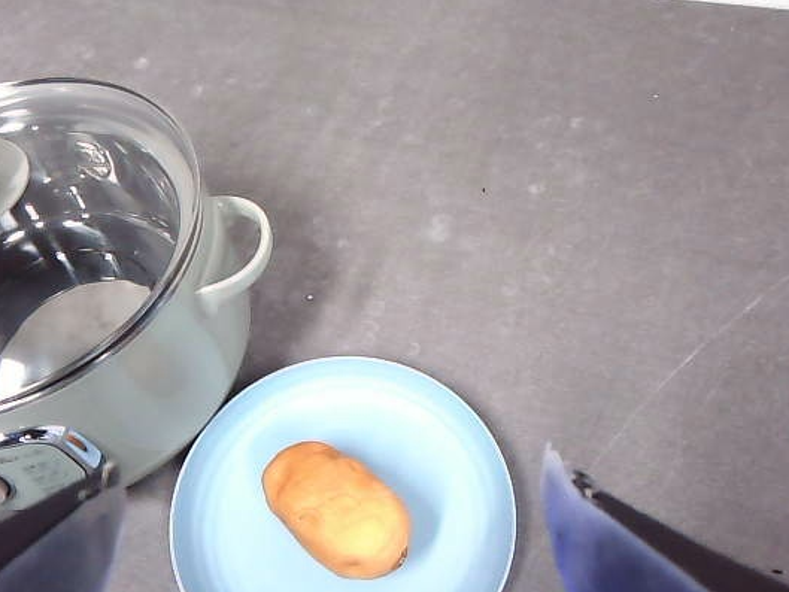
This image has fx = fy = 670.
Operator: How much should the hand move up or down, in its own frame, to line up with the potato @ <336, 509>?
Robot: The up/down offset of the potato @ <336, 509> from the tool axis, in the end effector's frame, is 13.2 centimetres down.
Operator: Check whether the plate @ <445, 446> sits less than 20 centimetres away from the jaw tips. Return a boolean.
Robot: False
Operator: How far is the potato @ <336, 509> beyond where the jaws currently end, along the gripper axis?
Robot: To be level with the potato @ <336, 509>, the gripper must still advance 18.4 centimetres.
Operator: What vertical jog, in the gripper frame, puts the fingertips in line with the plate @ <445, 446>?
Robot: The TCP, moving up or down in the gripper's own frame to center on the plate @ <445, 446>, needs to go 13.3 centimetres down.
